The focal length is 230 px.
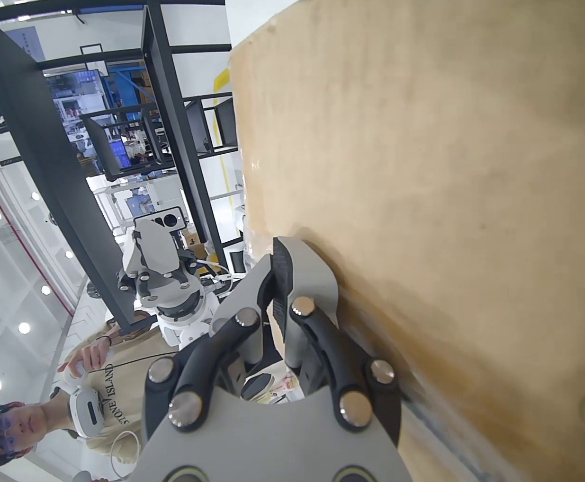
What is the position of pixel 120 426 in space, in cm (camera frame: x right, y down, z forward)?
(-53.6, 58.3, 64.7)

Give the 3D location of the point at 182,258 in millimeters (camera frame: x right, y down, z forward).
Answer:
(-132, 24, 265)

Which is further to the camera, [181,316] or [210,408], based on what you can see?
[181,316]

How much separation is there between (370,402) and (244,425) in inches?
1.35

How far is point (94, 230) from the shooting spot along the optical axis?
0.58 meters

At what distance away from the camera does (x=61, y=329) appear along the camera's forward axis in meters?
3.44

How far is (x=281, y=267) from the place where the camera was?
0.350 feet

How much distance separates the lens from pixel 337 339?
0.238 ft

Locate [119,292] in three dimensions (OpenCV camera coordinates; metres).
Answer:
(-0.485, 0.147, 0.606)

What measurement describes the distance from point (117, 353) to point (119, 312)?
31.9 cm

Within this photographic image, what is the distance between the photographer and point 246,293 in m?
0.10

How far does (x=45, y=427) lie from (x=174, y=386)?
98.6cm

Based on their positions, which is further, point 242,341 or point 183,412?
point 242,341

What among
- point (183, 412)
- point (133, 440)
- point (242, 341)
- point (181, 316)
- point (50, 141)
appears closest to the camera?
point (183, 412)

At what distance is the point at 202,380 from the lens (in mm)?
60

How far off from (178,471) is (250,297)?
2.20 inches

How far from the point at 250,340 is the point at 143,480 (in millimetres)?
41

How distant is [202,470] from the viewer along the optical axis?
1.76 inches

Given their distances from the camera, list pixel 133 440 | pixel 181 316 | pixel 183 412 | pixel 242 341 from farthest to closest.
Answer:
pixel 133 440, pixel 181 316, pixel 242 341, pixel 183 412

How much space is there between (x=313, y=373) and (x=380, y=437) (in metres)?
0.03

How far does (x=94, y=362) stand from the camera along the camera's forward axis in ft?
2.23

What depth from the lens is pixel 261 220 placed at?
0.16m

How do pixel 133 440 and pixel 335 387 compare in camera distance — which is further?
pixel 133 440
